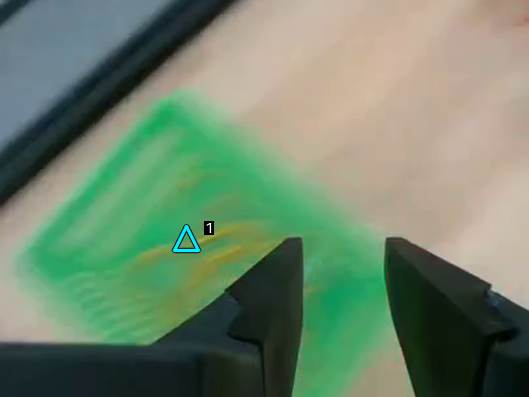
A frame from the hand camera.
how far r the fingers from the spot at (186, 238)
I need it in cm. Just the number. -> 15.6
